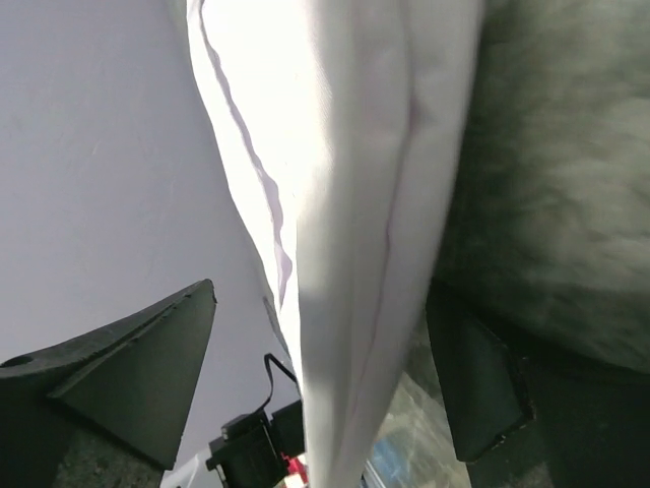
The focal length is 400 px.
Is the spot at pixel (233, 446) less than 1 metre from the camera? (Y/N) Y
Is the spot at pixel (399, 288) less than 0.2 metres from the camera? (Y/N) Y
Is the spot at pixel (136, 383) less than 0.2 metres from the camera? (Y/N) Y
